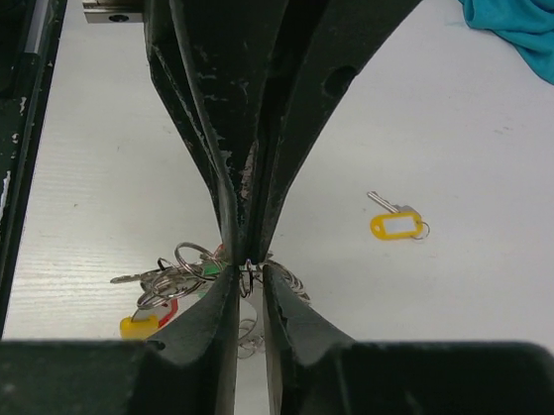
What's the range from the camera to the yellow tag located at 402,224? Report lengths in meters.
0.337 meters
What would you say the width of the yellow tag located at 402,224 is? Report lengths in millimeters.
22 millimeters
